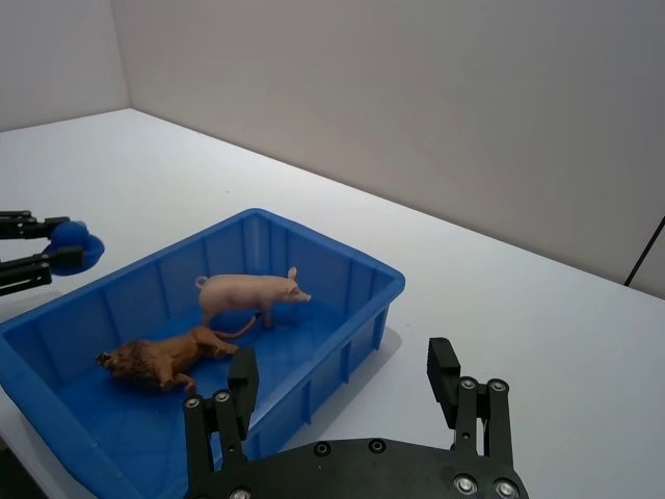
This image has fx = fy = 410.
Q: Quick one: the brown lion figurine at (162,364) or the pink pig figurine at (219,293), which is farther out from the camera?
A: pink pig figurine
